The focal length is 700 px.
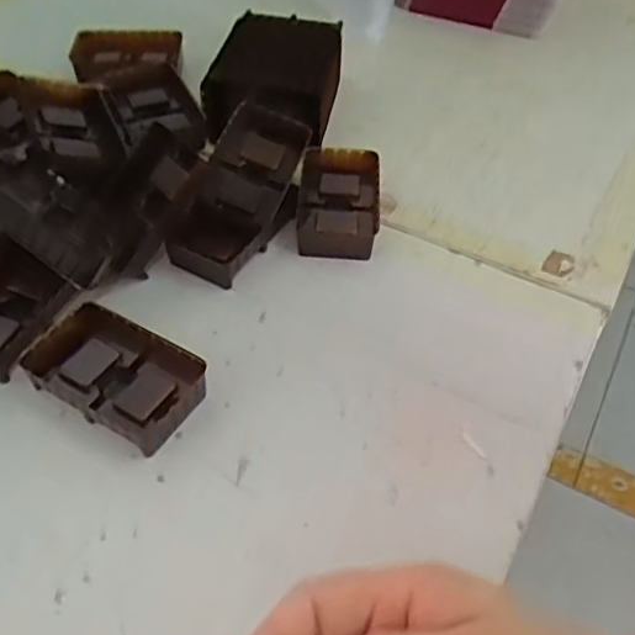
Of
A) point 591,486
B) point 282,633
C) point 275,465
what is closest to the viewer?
point 282,633

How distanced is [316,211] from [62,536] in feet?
0.888

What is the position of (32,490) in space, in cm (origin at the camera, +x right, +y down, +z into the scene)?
(-15.0, 9.1, 37.8)

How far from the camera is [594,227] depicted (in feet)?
1.712

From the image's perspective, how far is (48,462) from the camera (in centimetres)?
38.7

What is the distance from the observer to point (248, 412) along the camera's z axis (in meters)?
0.410

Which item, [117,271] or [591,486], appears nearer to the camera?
[117,271]

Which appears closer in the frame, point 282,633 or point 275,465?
point 282,633

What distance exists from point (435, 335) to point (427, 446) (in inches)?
3.20

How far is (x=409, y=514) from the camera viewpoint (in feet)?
1.227

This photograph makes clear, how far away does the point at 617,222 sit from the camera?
1.717 feet

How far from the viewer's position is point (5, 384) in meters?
0.421

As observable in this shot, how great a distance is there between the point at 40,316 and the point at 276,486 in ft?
0.623

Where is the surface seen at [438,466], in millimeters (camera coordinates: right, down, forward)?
(67, 83, 388)

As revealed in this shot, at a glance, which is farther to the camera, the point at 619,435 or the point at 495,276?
the point at 619,435

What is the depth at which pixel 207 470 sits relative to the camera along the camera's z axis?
38.8 centimetres

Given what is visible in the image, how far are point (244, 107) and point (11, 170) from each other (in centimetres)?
16.7

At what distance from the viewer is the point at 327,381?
0.425 meters

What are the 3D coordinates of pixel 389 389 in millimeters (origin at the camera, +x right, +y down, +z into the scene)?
(43, 43, 421)

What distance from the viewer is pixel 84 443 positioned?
0.395 m

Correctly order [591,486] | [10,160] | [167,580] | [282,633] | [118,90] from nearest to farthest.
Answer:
[282,633]
[167,580]
[10,160]
[118,90]
[591,486]

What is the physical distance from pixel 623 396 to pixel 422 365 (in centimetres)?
98.2

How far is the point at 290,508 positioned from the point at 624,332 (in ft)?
3.944
